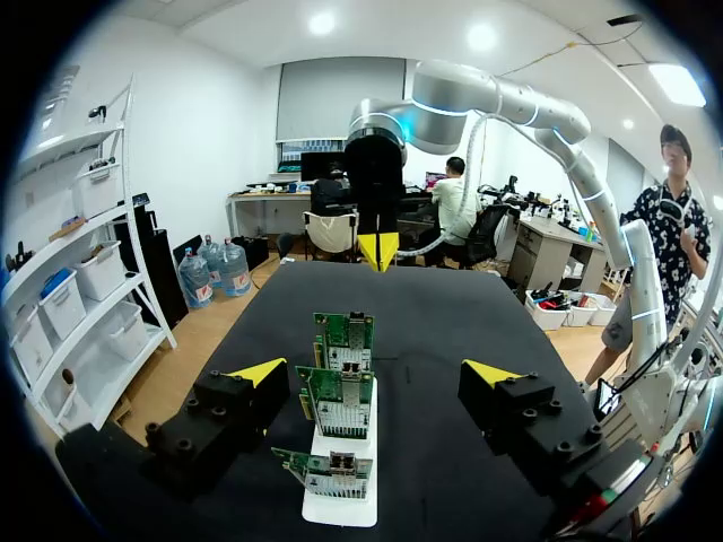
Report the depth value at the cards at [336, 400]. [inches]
I'd say 7.7 in.
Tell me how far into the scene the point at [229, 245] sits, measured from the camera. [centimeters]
About 170.0 cm.
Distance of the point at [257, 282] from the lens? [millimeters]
Roughly 2063 mm from the viewpoint.
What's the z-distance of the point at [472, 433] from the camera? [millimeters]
I'd estimate 253 mm.
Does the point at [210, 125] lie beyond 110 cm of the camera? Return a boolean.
True
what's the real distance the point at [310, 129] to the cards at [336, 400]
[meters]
roughly 3.374 m
